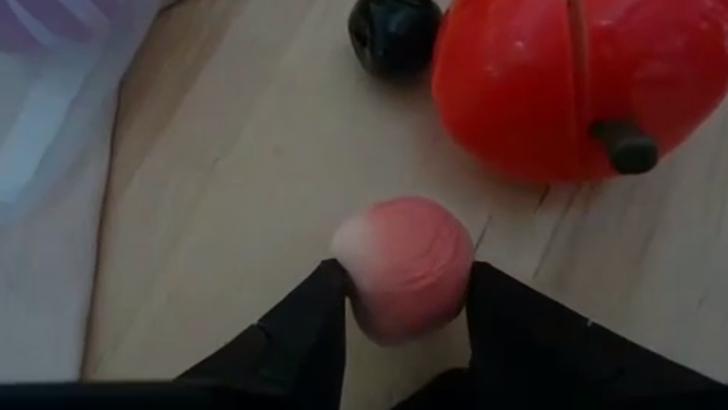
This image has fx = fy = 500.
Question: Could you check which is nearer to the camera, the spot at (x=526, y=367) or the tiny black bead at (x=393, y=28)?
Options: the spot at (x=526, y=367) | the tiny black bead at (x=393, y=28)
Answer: the spot at (x=526, y=367)

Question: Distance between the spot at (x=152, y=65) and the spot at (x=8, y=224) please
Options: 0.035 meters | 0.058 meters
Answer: 0.058 meters

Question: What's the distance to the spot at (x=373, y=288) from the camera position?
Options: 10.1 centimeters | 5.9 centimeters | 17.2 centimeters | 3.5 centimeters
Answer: 10.1 centimeters

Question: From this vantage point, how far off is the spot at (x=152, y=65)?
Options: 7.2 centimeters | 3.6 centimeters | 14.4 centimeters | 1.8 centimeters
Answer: 14.4 centimeters

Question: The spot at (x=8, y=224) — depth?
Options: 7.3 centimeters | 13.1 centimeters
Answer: 13.1 centimeters

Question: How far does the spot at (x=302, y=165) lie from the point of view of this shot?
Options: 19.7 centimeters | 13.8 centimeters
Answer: 13.8 centimeters

